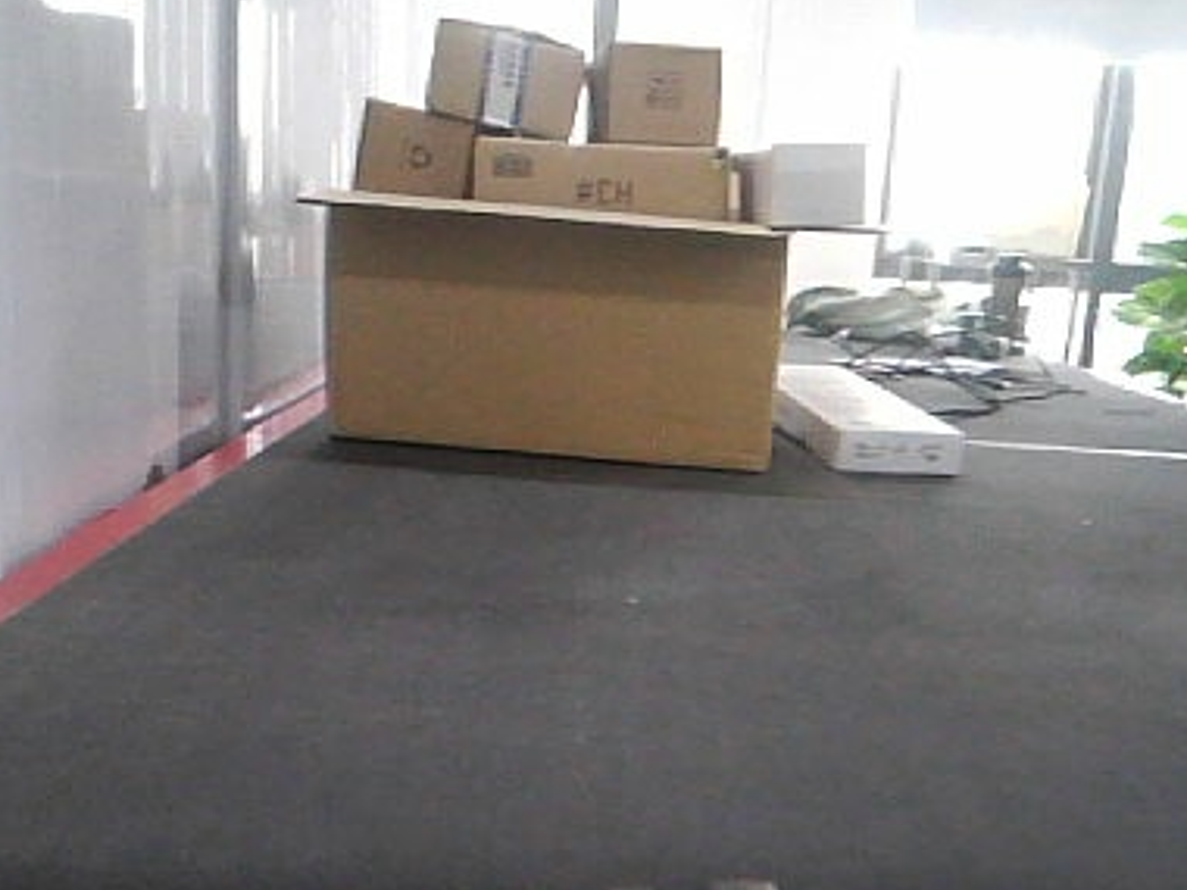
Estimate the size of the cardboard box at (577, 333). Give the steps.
Real size ≈ 44.1 cm
Endpoints: (326, 312), (777, 350)
Apparent size = √((777 - 326)² + (350 - 312)²) = 453 px
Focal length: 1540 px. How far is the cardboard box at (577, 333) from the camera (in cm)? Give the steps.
Depth = focal length × real size / apparent size = 1540 × 44.1 / 453 = 149.9 cm
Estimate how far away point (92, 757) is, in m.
0.708
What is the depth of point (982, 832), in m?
0.698
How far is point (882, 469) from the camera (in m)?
1.606
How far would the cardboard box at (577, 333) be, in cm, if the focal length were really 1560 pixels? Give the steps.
Depth = focal length × real size / apparent size = 1560 × 44.1 / 453 = 151.9 cm
